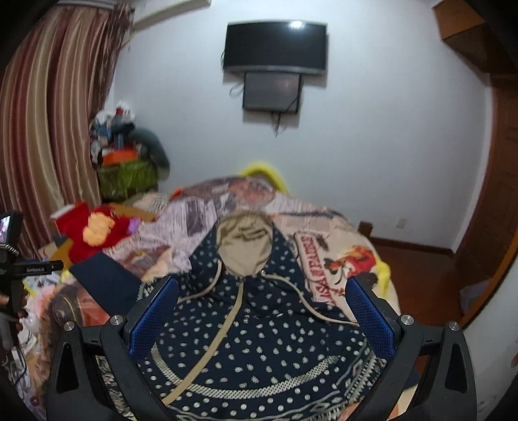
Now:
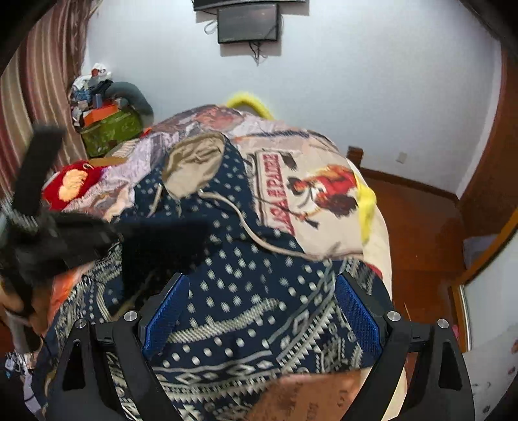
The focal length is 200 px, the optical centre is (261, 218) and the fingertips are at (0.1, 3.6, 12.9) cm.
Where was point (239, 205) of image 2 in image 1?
[296, 285]
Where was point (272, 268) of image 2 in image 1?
[328, 333]
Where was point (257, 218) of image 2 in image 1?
[312, 296]
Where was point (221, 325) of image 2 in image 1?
[297, 378]
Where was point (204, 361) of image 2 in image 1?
[288, 407]
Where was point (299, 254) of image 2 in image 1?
[348, 322]
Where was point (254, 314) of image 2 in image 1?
[321, 368]
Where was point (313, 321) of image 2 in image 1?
[364, 366]
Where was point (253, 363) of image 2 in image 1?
[328, 400]
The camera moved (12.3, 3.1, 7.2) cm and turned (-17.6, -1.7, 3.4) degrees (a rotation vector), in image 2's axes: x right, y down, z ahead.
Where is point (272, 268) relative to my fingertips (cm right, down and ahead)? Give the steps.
Match in image 1: (328, 333)
Lens distortion: too large to triangulate
Depth ≈ 26.8 cm
Right of the camera ≈ 1.6 cm
Down from the camera ≈ 6.8 cm
Offset = (right, down, depth) - fingertips = (1.6, 6.8, 26.8) - (0.1, 3.6, 12.9) = (1.5, 3.2, 13.9) cm
Between the fingers? no
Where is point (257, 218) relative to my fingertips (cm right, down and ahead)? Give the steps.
Match in image 1: (312, 296)
Lens distortion: too large to triangulate
Depth ≈ 32.1 cm
Right of the camera = (x - centre x) · depth / focal length = (257 - 261) · 32.1 / 200 = -0.6 cm
Down from the camera = (y - centre y) · depth / focal length = (218 - 218) · 32.1 / 200 = 0.0 cm
Offset = (right, down, depth) - fingertips = (-0.6, 0.0, 32.1) - (0.1, 3.6, 12.9) = (-0.7, -3.6, 19.2) cm
Between the fingers? no
